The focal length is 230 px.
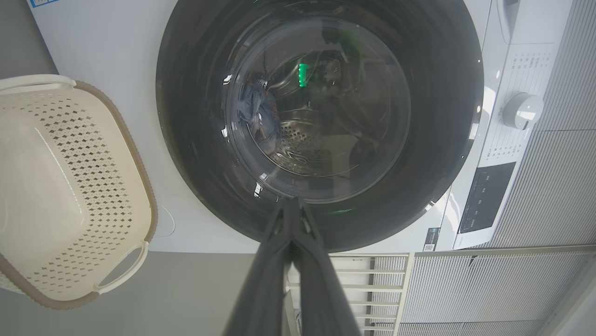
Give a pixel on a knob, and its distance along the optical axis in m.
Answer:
(521, 108), 0.342 m

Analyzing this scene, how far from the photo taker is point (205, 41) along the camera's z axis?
308 mm

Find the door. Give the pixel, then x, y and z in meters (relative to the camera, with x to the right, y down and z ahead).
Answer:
(195, 140), at (-0.174, -0.064, 0.367)

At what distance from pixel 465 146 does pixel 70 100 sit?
0.611 metres

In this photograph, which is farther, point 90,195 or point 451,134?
point 90,195

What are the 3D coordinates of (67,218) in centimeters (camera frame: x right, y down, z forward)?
(-44.7, 7.3, 40.3)

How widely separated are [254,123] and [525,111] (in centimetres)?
44.3

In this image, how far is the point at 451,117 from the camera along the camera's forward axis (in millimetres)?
323

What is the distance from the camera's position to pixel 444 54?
0.955 ft

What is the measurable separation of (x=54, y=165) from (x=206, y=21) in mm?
387

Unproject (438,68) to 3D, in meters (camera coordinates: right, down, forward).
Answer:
(0.186, -0.151, 0.303)

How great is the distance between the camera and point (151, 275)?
0.600 m

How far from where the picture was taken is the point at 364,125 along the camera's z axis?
1.235 ft

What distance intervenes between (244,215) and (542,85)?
540mm

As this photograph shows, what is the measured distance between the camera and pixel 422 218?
1.480 ft

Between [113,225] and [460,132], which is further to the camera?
[113,225]

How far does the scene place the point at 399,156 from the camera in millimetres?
378

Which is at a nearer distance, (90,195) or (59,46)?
(59,46)

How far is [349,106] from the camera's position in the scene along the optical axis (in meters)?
0.370
